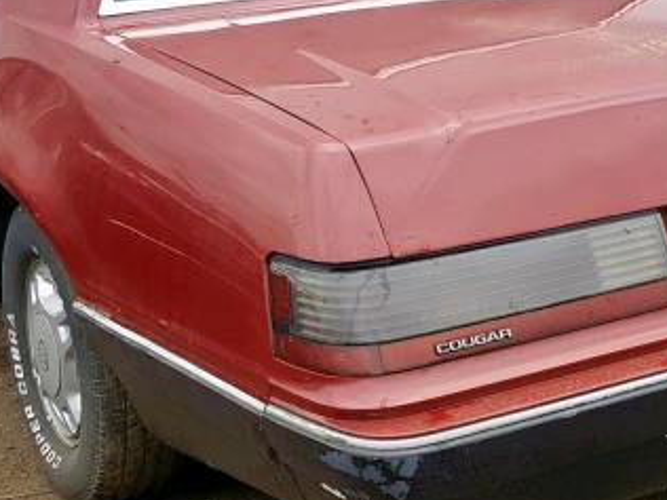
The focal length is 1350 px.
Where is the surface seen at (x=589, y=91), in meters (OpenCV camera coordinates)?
(0.47, -0.29, 2.41)

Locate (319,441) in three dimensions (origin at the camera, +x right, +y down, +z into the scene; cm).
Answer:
(-2, 31, 218)

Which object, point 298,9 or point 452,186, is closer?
point 452,186

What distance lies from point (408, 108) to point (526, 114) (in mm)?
207

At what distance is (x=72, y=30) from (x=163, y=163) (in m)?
0.68

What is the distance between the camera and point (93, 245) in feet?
9.07

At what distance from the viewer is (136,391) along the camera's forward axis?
2772 millimetres

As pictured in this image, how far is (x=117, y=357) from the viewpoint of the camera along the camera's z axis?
9.02 feet

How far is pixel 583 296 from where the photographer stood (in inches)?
89.3

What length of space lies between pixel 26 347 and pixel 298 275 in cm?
143

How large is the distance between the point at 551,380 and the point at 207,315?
62cm

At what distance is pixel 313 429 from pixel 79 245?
86cm

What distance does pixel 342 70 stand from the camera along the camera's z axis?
102 inches

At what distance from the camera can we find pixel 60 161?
2892 millimetres

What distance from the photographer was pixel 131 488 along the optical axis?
3.19m

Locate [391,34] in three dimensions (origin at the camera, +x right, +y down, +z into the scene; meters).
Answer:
(0.12, -0.46, 2.86)

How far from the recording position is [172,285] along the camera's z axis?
2.50 m

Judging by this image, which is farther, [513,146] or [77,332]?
[77,332]

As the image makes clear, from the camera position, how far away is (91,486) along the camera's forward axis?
3159 mm

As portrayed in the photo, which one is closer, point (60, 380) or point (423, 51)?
point (423, 51)

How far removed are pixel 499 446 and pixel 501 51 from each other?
0.89 m

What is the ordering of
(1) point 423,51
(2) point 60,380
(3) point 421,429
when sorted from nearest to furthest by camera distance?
(3) point 421,429 < (1) point 423,51 < (2) point 60,380

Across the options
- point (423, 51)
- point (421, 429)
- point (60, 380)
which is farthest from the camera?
point (60, 380)
